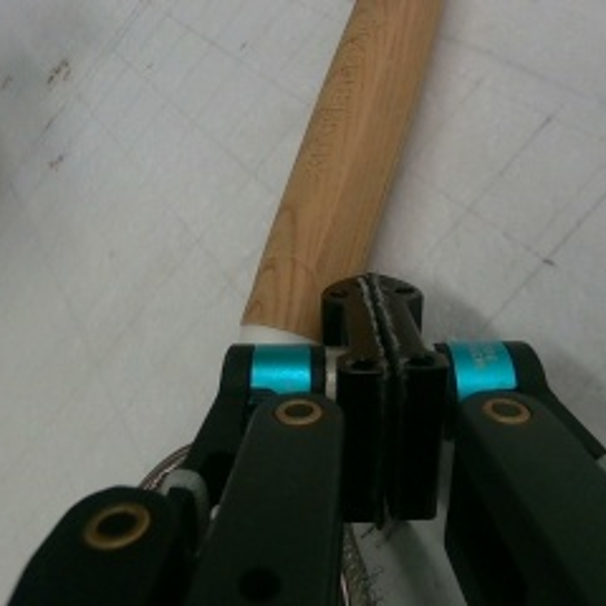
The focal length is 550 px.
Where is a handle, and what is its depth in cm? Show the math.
Pixel: (344, 152)
Opposite edges: (301, 147), (392, 177)
Size in pixels = √((392 − 301)² + (177 − 147)²) = 96 px
Real size ≈ 2.1 cm
Distance = focal length × real size ÷ size in pixels = 550 × 2.1 ÷ 96 = 12.0 cm
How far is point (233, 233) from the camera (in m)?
0.144
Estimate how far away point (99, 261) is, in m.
0.175
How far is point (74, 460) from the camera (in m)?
0.150
